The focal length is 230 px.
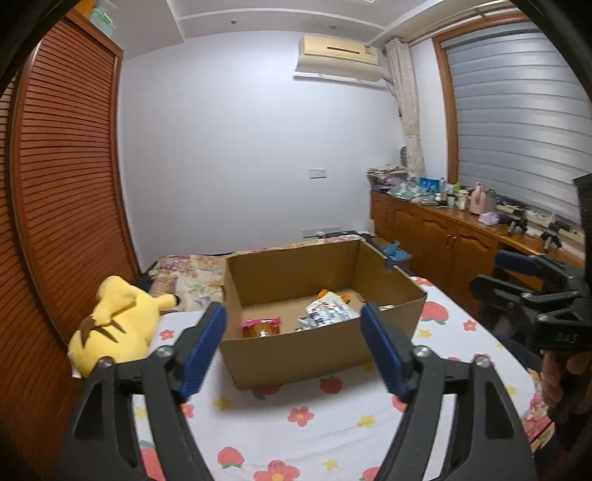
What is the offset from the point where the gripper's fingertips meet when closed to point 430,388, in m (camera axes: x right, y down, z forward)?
(0.046, 0.013, -0.076)

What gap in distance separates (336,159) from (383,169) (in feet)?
1.557

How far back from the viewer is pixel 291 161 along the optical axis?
204.5cm

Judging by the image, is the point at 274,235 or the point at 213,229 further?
the point at 274,235

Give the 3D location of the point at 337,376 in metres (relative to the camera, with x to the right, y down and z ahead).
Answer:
(0.068, 0.208, 0.315)

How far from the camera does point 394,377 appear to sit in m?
0.070

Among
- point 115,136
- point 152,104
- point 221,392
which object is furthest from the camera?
point 152,104

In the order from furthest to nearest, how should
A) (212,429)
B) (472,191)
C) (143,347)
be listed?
1. (472,191)
2. (143,347)
3. (212,429)

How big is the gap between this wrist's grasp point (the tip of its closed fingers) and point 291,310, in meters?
0.363

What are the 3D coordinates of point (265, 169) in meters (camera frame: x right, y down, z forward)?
(-0.267, -0.704, 2.021)

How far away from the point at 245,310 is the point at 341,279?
234 millimetres

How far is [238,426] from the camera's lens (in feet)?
0.765

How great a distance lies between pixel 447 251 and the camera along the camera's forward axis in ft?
4.479

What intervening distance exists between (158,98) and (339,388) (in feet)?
7.907

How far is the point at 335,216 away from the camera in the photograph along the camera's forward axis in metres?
2.359

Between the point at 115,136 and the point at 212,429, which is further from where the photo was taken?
the point at 115,136

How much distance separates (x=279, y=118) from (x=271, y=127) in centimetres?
11.5

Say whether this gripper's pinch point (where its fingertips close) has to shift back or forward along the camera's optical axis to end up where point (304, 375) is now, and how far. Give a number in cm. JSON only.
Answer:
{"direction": "forward", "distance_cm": 17.5}

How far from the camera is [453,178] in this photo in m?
1.589

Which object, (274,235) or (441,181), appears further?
(274,235)

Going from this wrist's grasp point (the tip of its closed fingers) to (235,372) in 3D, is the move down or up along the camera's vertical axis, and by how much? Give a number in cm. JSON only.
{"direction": "down", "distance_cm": 13.9}

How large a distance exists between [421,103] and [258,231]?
6.944 feet

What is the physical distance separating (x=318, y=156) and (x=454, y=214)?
1.346 m

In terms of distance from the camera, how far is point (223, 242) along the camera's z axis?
7.134ft

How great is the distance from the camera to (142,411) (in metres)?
0.223

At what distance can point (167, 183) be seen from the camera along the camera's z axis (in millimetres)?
1838

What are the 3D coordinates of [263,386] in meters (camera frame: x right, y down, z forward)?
(-0.047, 0.215, 0.298)
